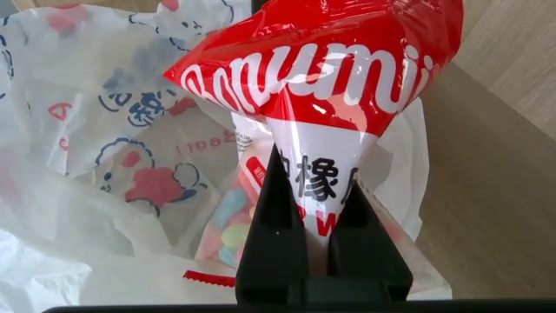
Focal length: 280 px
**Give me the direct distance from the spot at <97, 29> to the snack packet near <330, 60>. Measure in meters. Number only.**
0.217

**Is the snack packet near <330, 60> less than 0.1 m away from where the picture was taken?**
yep

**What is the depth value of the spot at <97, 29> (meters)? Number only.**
0.213

